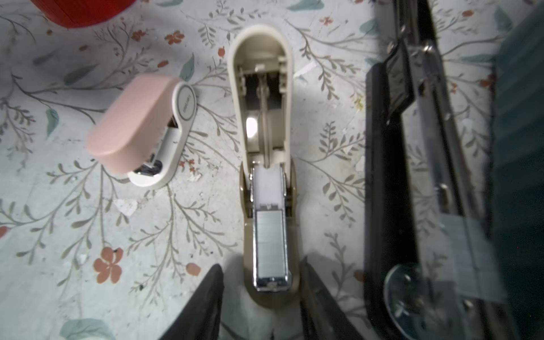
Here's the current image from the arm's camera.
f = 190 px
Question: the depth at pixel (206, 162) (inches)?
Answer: 4.9 in

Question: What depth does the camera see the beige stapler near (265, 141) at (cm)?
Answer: 8.6 cm

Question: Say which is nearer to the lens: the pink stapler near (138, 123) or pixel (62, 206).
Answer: the pink stapler near (138, 123)

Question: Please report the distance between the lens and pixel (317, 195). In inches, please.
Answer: 4.4 in

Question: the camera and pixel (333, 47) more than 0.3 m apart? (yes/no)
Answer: no

